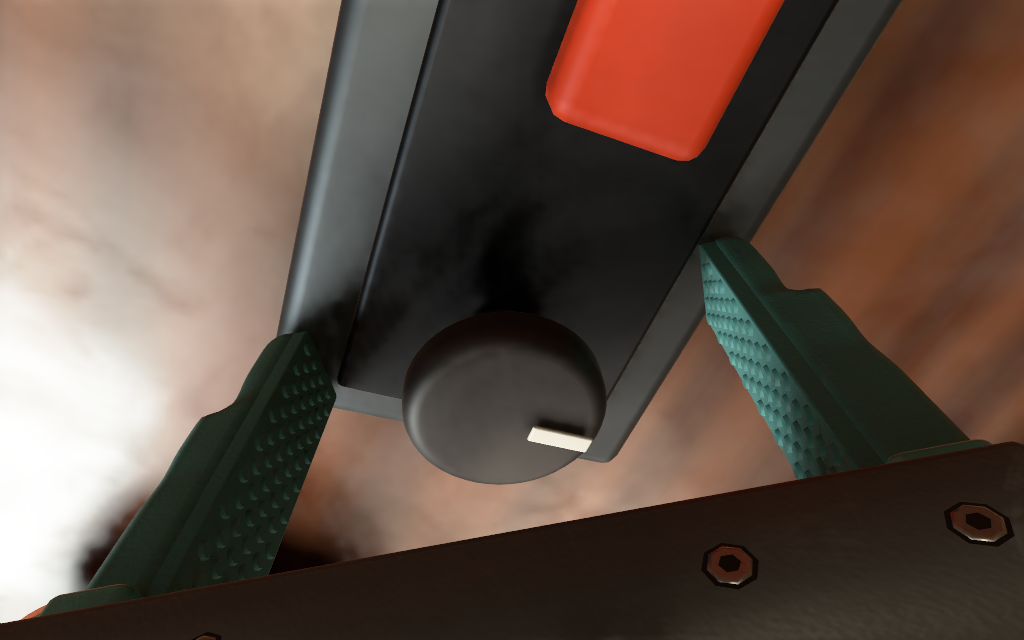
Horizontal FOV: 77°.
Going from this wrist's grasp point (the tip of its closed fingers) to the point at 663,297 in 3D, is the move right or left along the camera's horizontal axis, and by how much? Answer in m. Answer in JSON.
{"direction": "right", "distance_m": 0.036}

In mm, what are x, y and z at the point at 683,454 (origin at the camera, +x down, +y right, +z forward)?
(48, 61, 230)

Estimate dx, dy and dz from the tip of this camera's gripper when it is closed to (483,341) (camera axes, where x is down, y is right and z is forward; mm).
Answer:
(3, -4, -34)

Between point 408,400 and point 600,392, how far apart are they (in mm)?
38

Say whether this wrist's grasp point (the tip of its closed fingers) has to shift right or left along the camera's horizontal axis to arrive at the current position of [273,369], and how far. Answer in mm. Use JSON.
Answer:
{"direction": "left", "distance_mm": 50}

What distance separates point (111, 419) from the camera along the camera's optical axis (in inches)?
7.87

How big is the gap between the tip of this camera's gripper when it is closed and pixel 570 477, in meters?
0.10

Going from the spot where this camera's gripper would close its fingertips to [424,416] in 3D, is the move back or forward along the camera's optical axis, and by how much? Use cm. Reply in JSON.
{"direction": "back", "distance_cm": 2.6}

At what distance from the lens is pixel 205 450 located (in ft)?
0.38

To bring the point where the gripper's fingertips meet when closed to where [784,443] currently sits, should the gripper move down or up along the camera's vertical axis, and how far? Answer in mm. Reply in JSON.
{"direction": "down", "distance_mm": 19}

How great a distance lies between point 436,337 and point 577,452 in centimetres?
3.9

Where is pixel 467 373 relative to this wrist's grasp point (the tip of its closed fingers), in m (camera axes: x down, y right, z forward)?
(0.009, -0.007, -0.031)

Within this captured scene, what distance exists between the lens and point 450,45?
0.11m

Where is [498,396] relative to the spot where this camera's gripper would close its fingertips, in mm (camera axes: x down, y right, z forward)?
(14, -1, -27)

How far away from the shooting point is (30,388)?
191mm

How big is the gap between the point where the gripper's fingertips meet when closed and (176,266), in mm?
92

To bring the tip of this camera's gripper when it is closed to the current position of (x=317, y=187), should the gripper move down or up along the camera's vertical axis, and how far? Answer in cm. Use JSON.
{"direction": "up", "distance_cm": 2.8}

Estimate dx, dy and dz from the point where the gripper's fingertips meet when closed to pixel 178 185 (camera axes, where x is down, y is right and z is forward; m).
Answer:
(-0.034, -0.081, 0.007)

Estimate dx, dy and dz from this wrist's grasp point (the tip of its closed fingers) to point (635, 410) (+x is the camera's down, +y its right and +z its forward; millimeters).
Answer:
(24, 35, 23)

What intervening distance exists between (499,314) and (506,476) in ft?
0.12
